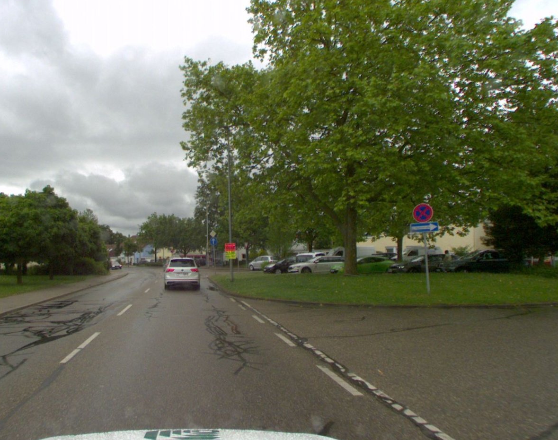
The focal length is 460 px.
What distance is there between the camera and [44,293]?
19.8 m

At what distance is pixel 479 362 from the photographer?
7.32 metres

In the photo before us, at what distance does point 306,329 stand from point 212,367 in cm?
394

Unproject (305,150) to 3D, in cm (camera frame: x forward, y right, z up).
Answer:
(1720, 75, 243)

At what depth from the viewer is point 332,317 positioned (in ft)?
40.5

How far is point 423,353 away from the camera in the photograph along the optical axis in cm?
788

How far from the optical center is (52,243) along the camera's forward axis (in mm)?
24536

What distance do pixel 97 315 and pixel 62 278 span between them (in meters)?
23.3

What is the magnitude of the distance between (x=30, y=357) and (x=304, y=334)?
536 centimetres

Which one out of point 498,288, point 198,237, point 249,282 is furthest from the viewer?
point 198,237

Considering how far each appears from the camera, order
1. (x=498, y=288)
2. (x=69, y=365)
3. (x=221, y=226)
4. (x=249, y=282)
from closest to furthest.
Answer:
(x=69, y=365) < (x=498, y=288) < (x=249, y=282) < (x=221, y=226)

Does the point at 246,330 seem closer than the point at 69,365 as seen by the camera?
No

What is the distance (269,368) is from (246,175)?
18.5 metres

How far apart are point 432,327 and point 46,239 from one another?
20.4 m

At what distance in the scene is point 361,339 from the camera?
29.6 ft

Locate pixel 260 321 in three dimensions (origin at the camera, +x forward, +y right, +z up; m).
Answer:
(11.44, -0.55, -2.49)

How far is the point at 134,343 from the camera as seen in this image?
26.6ft

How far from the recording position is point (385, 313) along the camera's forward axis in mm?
13476

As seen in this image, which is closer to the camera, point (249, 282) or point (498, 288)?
point (498, 288)

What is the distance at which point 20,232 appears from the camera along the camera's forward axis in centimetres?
2246

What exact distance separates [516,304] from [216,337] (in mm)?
10137

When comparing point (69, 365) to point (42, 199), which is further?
point (42, 199)

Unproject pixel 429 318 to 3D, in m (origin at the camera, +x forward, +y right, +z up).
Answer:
(12.36, 3.55, -2.45)
